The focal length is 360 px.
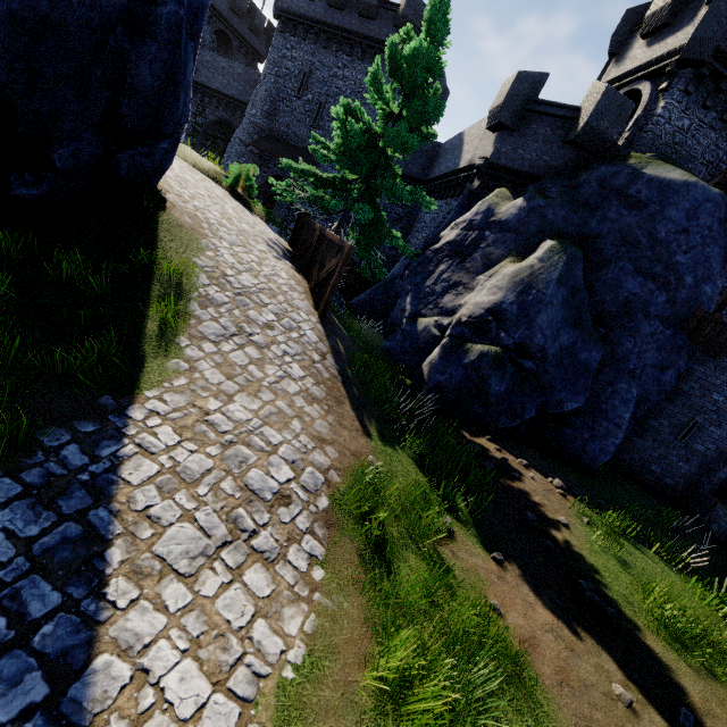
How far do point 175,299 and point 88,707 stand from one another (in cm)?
582

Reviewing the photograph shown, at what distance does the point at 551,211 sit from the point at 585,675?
12935mm

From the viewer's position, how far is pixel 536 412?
10734 millimetres

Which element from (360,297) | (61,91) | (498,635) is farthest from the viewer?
(360,297)

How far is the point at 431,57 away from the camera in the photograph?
11.5 meters

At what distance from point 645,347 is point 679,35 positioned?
40.3ft

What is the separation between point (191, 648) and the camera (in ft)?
9.64

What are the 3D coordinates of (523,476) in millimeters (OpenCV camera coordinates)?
(3801, 2692, 8656)

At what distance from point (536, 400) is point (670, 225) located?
766cm

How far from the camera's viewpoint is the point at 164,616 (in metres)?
3.05

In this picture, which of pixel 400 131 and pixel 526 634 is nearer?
pixel 526 634

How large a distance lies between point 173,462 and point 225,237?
6981mm

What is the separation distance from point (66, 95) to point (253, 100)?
92.2 feet

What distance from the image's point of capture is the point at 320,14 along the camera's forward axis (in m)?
25.1

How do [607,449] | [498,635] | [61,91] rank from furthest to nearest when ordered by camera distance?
1. [607,449]
2. [61,91]
3. [498,635]

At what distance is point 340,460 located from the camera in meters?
5.63

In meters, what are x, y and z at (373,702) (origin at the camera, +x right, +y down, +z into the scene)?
(0.08, 2.97, 3.18)

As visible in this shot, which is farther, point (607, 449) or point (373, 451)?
point (607, 449)

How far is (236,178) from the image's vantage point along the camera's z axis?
629 inches

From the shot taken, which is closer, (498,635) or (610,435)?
(498,635)

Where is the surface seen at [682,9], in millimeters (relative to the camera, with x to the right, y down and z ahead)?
(12313, -13674, 14047)

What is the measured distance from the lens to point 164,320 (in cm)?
630

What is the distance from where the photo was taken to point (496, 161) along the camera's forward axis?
50.4 feet
